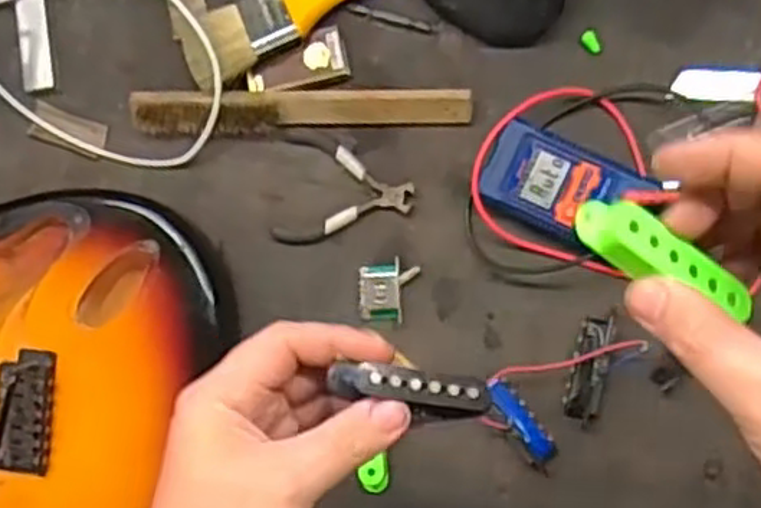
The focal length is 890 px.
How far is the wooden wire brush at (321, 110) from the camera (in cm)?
60.2
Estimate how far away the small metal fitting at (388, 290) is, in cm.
60.7
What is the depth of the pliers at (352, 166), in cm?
60.6
